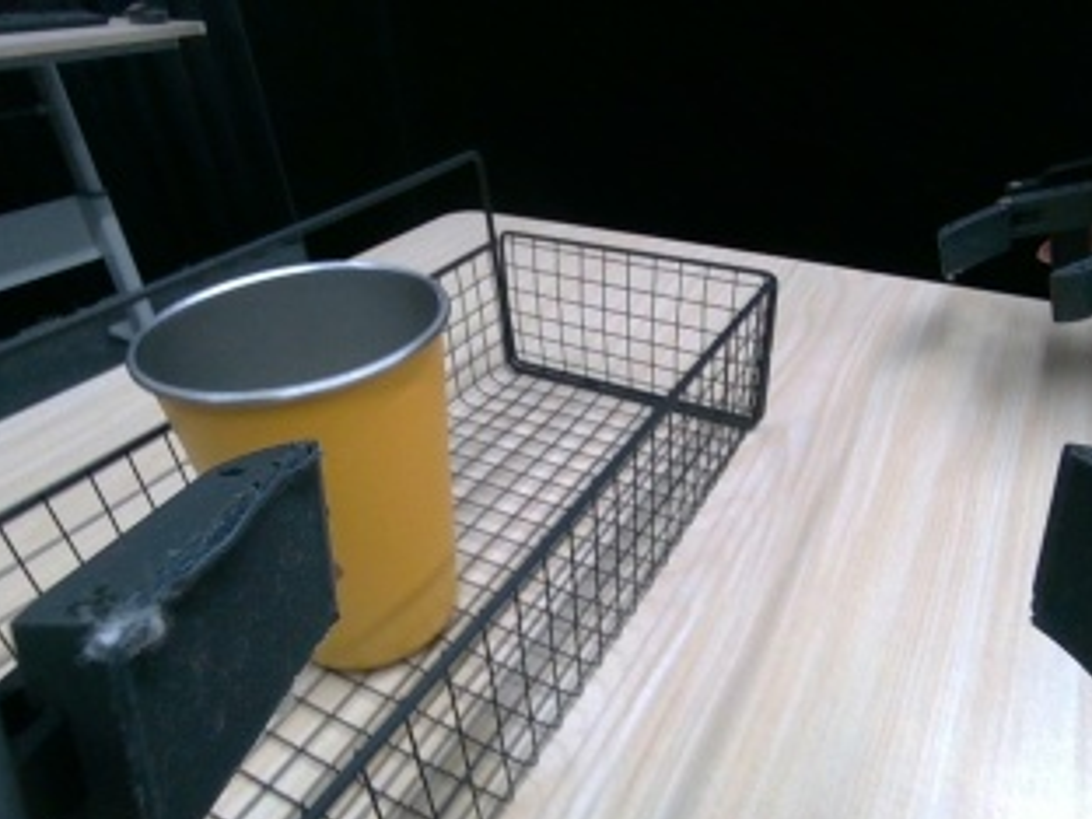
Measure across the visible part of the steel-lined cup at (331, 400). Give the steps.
True size: about 12.1 cm
Endpoints: (251, 276), (454, 591)
Size in pixels = sqrt((454 - 251)^2 + (591 - 276)^2) = 375 px
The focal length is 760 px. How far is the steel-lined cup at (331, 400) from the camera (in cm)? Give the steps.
Depth = focal length * true size / size in pixels = 760 * 12.1 / 375 = 24.5 cm
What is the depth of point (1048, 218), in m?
0.387
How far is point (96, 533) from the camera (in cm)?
31.8
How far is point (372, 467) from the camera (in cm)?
20.2
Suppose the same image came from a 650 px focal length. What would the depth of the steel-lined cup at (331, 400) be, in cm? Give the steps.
Depth = focal length * true size / size in pixels = 650 * 12.1 / 375 = 21.0 cm
